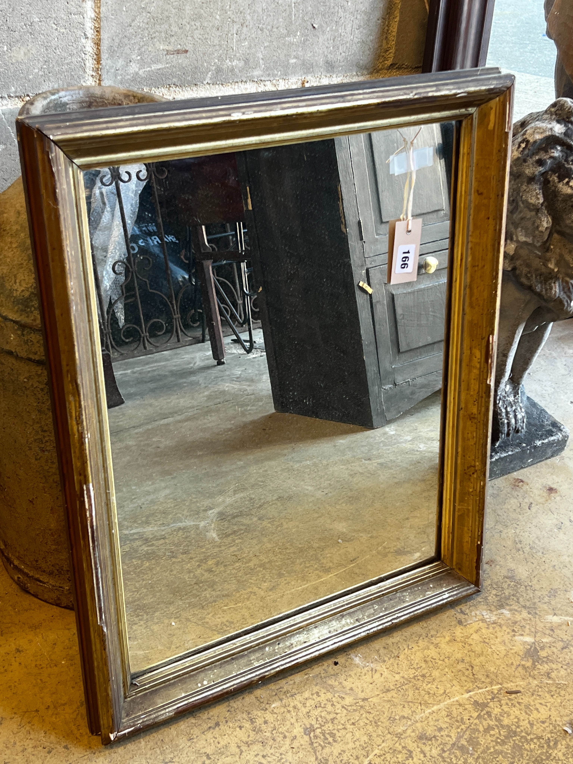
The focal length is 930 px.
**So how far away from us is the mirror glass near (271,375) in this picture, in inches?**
Maybe 38 inches.

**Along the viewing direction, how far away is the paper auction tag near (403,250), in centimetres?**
Estimated at 96 centimetres.

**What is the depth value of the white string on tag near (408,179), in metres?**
The camera is 0.95 metres from the white string on tag near (408,179).

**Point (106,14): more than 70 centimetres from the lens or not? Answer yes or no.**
Yes

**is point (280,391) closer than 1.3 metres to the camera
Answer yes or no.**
Yes

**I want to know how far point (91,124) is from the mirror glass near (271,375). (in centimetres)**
32 centimetres

